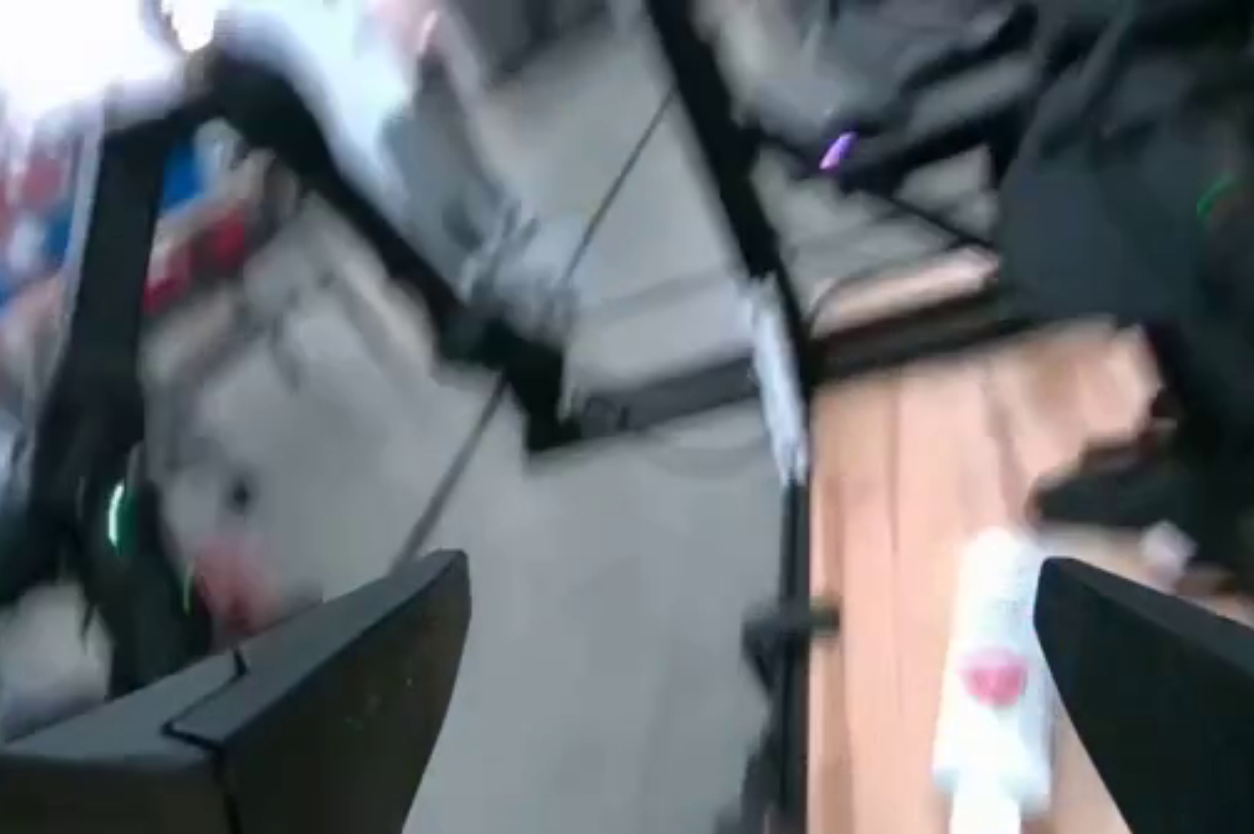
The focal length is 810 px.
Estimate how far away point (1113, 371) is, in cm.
56.3
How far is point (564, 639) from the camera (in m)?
1.88
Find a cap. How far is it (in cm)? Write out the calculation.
Position in the image: (987, 810)
Endpoints: (949, 824), (1021, 824)
Size in the image = 1021 - 949 = 72 px
Physical size ≈ 2.9 cm
Depth = focal length * physical size / size in the image = 810 * 2.9 / 72 = 32.6 cm
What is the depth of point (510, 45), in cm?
500.9
